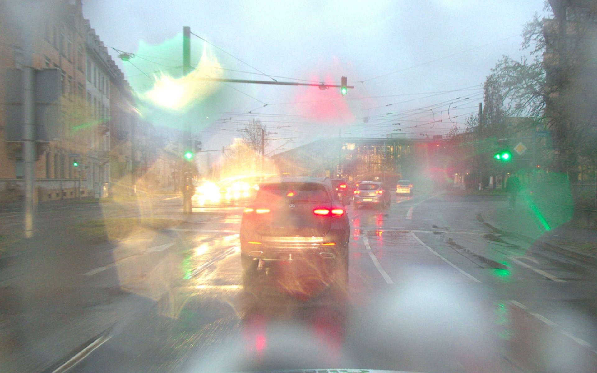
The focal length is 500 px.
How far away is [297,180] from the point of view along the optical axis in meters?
7.71

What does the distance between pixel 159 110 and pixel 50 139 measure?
40.6 meters

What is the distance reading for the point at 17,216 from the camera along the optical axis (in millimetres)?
11214

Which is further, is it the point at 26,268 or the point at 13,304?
the point at 26,268

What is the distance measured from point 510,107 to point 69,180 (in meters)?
37.5

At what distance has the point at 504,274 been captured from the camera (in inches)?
347

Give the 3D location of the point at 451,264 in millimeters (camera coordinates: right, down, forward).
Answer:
(2853, 1504, 9713)

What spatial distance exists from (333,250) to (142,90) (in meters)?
47.5

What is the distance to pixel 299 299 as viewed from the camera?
7479 millimetres

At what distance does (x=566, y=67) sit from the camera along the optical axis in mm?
21894

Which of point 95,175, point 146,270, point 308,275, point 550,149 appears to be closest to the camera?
point 308,275

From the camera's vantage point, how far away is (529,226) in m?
18.3

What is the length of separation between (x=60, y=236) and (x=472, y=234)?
1152 cm

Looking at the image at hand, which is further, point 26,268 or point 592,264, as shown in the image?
point 592,264

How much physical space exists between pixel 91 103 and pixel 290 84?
127ft

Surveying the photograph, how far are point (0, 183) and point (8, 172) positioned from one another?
0.93 meters

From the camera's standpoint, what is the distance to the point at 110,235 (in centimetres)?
1253

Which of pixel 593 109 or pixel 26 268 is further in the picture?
pixel 593 109

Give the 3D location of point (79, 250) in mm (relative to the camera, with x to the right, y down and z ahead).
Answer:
(-4787, 1371, 10743)

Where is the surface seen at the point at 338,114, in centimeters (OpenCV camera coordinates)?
(53, -99, 759)

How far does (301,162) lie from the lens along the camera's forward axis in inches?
301

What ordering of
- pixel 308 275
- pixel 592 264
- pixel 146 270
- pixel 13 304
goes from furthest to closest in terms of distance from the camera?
pixel 592 264 → pixel 146 270 → pixel 308 275 → pixel 13 304

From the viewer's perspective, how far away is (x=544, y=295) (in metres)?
6.96
